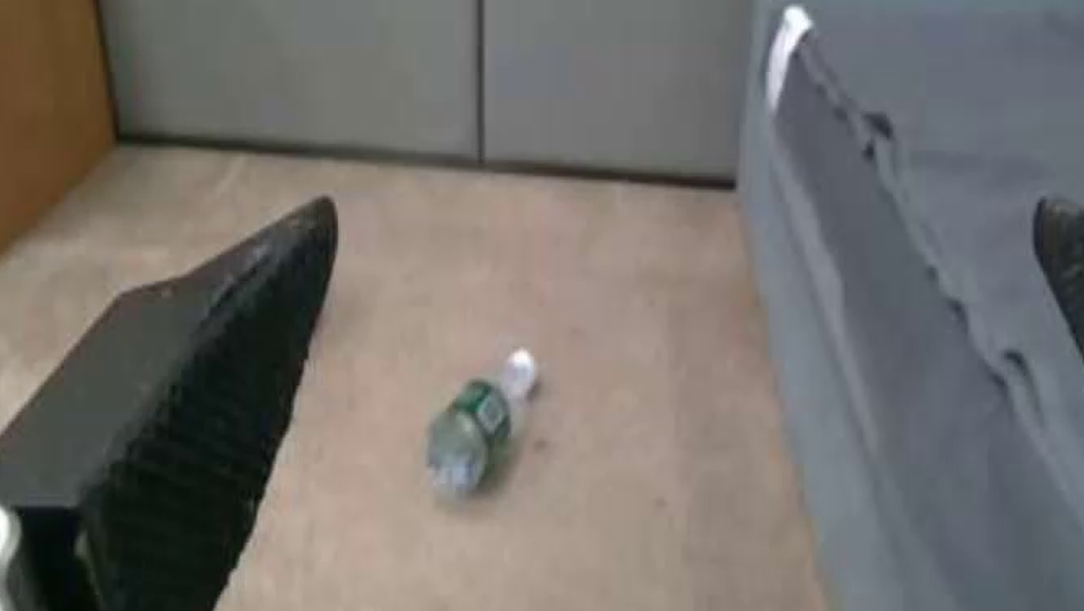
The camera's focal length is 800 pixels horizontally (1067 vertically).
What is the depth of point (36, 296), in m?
0.918
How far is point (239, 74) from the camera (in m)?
1.205
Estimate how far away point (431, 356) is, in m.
0.884
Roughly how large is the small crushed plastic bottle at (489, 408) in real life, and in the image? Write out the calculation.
Physical size ≈ 16.6 cm
Edges: (433, 483), (530, 354)
Size in the image = √((530 - 433)² + (483 - 354)²) = 161 px
